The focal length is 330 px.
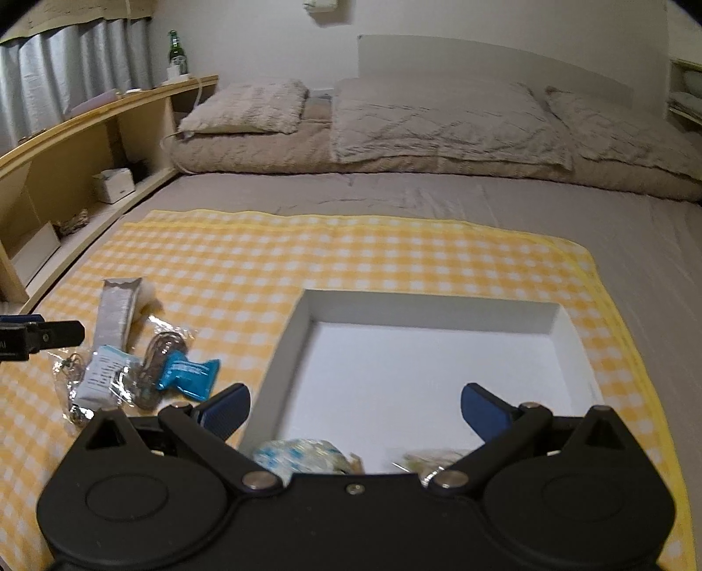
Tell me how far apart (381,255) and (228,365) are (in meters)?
0.285

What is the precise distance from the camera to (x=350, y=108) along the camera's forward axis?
0.822 metres

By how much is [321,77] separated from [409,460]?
1.227 metres

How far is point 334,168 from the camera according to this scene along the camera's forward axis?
2.691 ft

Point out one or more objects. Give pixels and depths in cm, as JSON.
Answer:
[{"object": "green bottle", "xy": [176, 52], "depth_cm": 83.1}, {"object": "small box", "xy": [114, 185], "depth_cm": 68.2}, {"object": "white shallow box", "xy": [430, 351], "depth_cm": 35.8}, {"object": "blue-patterned soft packet", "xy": [298, 452], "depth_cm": 23.4}, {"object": "grey bed sheet", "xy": [438, 193], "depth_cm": 70.0}, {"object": "blue packet", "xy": [187, 374], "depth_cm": 32.7}]

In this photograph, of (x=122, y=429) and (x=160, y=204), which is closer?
(x=122, y=429)

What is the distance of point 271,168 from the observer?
2.710 ft

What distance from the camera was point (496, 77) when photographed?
897 millimetres

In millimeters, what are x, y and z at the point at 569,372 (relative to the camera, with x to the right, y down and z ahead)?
(233, 75, 303)

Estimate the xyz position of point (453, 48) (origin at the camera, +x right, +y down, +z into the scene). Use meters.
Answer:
(0.333, -0.907, 0.857)

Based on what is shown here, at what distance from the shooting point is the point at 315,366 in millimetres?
352

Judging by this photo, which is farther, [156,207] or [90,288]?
[156,207]

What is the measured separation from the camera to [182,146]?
828 mm

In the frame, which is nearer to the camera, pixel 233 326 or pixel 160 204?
pixel 233 326

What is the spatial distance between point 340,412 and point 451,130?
791 mm

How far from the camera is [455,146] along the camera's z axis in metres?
0.775

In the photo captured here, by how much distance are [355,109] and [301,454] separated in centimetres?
89.0

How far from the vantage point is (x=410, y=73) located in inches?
36.92
